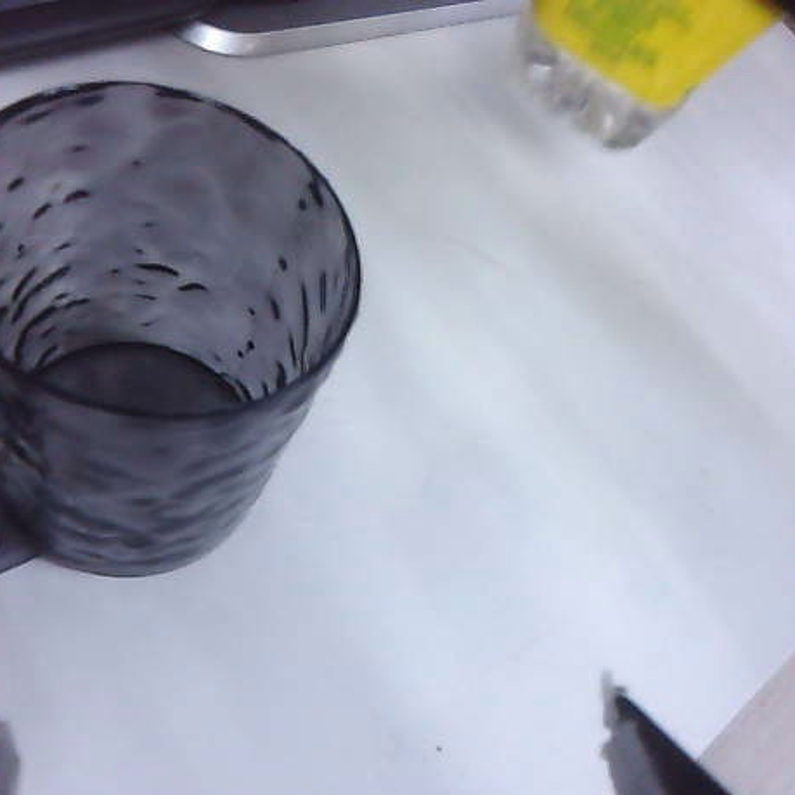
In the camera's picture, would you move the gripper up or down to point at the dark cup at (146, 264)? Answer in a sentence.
In image space, the end effector points at the dark cup at (146, 264) after moving up.

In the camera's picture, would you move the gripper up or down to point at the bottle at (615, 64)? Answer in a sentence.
In image space, the end effector points at the bottle at (615, 64) after moving up.

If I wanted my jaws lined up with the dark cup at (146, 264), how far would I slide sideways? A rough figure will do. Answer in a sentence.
Measured sideways from the fingers, the position of the dark cup at (146, 264) is 6 centimeters left.

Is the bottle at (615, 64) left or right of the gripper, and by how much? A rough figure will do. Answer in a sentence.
The side-to-side move that centers the gripper on the bottle at (615, 64) is 8 centimeters right.

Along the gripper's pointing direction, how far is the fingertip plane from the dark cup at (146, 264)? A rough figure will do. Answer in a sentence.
Along the gripper's pointing direction, the dark cup at (146, 264) lies ahead of the fingertips by 14 centimeters.

